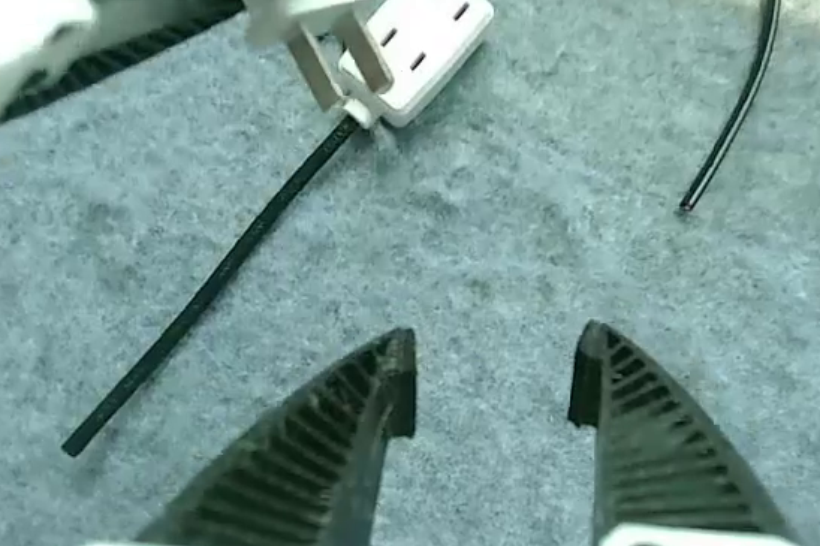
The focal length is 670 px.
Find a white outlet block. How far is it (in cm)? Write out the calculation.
Pixel: (422, 27)
Edge pixels: (378, 9), (452, 74)
Apparent size = √((452 − 378)² + (74 − 9)²) = 98 px
Real size ≈ 3.0 cm
Distance = focal length × real size ÷ apparent size = 670 × 3.0 ÷ 98 = 20.5 cm
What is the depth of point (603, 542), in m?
0.079
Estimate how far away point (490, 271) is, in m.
0.207
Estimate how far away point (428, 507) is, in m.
0.191
